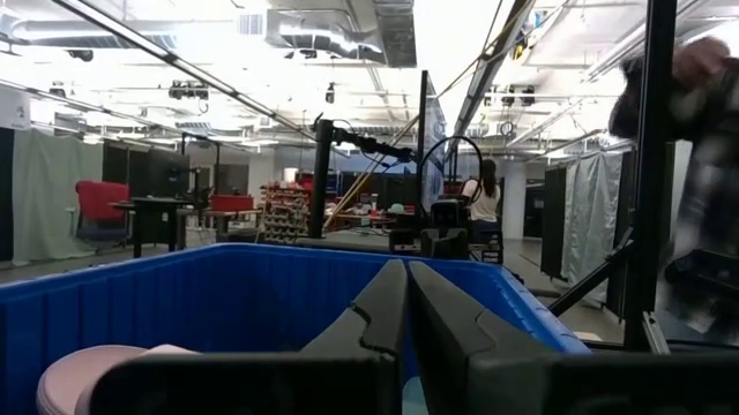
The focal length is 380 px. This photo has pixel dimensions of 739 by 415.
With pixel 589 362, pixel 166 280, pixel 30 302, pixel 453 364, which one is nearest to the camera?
pixel 589 362

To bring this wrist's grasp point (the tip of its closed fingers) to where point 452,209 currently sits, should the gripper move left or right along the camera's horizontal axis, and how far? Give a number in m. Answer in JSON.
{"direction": "right", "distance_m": 0.114}

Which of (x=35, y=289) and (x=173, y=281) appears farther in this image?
(x=173, y=281)

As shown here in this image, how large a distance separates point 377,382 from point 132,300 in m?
0.450

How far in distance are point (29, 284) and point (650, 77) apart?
790 millimetres

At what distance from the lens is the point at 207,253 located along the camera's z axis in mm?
528

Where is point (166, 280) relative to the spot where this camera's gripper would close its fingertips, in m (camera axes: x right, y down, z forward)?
(-0.258, 0.070, 0.337)

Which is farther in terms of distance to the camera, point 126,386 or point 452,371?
point 452,371

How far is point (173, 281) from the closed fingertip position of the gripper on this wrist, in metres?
0.438

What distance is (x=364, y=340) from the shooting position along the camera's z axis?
61 millimetres

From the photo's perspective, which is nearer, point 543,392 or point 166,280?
point 543,392

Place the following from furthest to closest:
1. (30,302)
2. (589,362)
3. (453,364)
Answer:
(30,302) → (453,364) → (589,362)

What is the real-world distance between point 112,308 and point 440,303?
0.410 metres

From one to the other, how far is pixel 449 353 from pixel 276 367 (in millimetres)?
40

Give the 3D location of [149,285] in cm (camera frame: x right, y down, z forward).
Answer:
(-25.2, 8.9, 41.9)

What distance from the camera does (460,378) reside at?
0.202ft

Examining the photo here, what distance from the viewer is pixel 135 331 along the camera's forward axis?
400mm

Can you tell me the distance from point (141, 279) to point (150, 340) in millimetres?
74

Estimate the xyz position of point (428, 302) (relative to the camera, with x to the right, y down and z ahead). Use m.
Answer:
(0.012, 0.020, 0.079)

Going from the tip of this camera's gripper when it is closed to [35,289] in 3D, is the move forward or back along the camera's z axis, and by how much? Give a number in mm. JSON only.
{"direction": "forward", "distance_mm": 187}

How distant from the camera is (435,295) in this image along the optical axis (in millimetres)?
81

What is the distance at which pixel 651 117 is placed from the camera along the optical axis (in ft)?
1.922

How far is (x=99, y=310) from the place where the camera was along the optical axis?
35.5 cm

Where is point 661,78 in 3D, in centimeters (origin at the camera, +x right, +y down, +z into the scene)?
(43.6, -19.3, 56.2)

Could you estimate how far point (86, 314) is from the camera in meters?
0.340

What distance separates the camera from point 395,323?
0.223ft
